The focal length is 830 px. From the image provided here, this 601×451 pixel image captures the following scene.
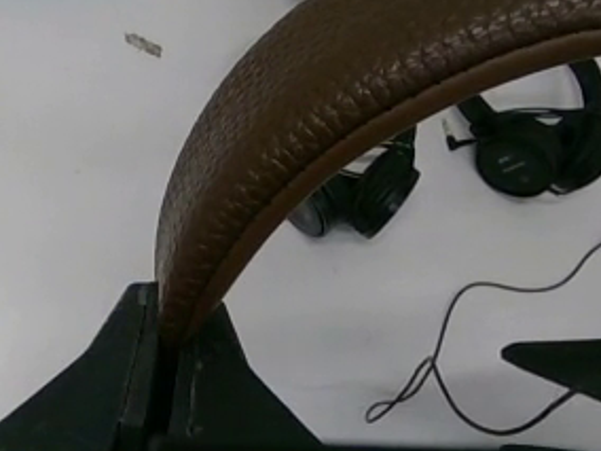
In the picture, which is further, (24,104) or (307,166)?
(24,104)

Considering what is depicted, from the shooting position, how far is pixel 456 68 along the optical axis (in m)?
0.10

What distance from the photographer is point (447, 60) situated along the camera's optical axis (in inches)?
3.74

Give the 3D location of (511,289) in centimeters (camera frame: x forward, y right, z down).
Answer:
(73.0, 17.7, 5.4)

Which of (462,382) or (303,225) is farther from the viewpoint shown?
(462,382)

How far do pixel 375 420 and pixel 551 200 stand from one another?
0.869 ft

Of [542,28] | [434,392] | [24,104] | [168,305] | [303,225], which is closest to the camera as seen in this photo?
[542,28]

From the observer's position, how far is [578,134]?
72.3 centimetres

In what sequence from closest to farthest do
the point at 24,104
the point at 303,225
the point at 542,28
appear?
the point at 542,28, the point at 24,104, the point at 303,225

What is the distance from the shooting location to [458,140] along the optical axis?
73.4 cm

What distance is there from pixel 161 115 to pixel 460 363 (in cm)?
31.3

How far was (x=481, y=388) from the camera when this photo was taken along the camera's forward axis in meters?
0.70

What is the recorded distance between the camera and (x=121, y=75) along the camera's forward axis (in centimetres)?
62.3

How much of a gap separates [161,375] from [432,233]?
61.8 cm

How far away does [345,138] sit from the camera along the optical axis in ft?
0.33

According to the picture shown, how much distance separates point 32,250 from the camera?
1.867 feet

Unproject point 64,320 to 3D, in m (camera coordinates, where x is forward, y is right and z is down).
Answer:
(0.569, -0.165, 0.067)

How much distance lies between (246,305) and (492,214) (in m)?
0.24

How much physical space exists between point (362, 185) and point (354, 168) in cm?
2.1

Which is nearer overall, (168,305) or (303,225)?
(168,305)

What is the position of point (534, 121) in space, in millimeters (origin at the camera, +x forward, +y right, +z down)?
(699, 189, -85)

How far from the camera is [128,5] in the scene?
63.6 cm

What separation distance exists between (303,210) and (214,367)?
52.0 centimetres
